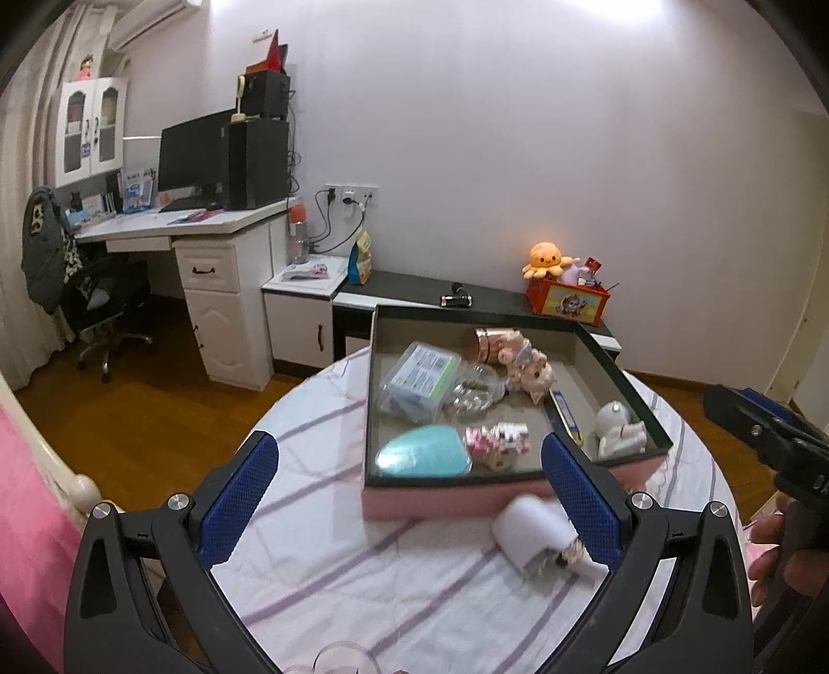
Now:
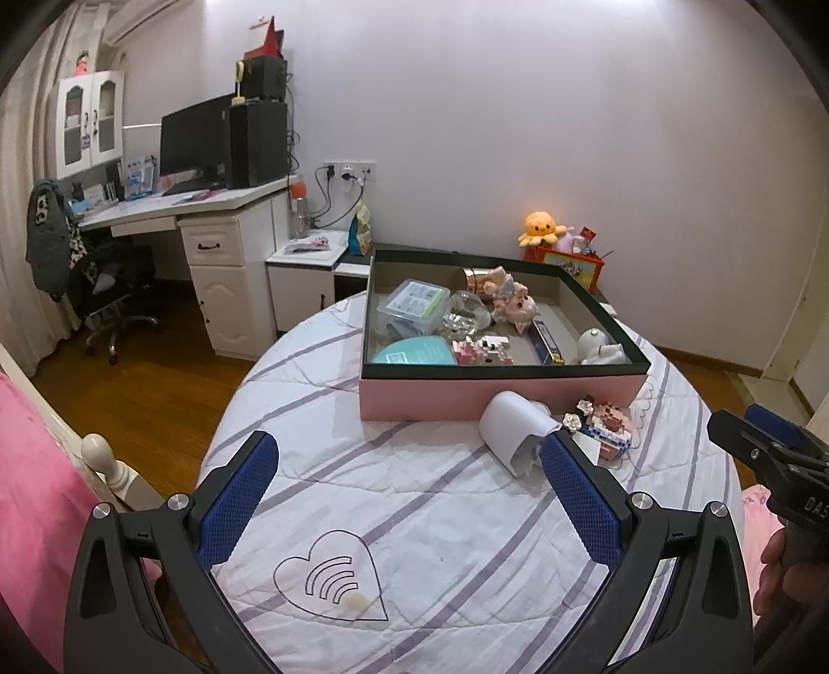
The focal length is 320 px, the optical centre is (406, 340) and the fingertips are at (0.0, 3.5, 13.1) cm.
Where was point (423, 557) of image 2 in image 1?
[430, 666]
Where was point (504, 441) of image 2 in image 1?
[518, 549]
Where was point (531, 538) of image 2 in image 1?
[539, 642]
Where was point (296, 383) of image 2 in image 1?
[289, 471]
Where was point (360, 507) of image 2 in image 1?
[364, 619]
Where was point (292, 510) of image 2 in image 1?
[292, 620]
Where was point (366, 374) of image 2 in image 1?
[371, 482]
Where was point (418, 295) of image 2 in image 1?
[426, 365]
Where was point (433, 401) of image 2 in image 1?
[444, 505]
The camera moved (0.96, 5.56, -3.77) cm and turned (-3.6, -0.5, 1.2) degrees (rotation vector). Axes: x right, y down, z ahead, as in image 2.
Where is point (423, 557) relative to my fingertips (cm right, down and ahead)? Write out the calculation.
In image 1: (430, 666)
Lens distortion: too large to triangulate
Estimated depth ≈ 16.5 cm
Right of the camera ≈ 1.0 cm
Down from the camera ≈ 13.4 cm
From the fingertips = (right, down, depth) - fingertips = (1.0, 13.4, 16.5) - (0.0, 3.5, 13.1) = (1.0, 9.9, 3.4) cm
If I closed now, would that point be between the fingertips? no
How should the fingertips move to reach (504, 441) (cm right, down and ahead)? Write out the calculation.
In image 1: (518, 549)
Lens distortion: too large to triangulate
Estimated depth ≈ 22.3 cm
Right of the camera ≈ 7.3 cm
Down from the camera ≈ 7.5 cm
From the fingertips = (right, down, depth) - fingertips = (7.3, 7.5, 22.3) - (0.0, 3.5, 13.1) = (7.3, 4.0, 9.2) cm
If I closed now, would that point be between the fingertips? no
